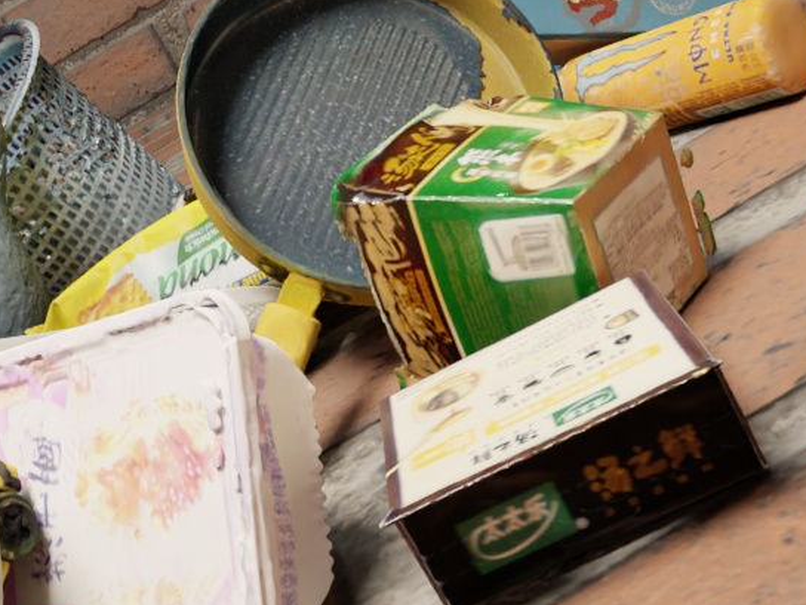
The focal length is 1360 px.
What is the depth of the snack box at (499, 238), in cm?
57.3
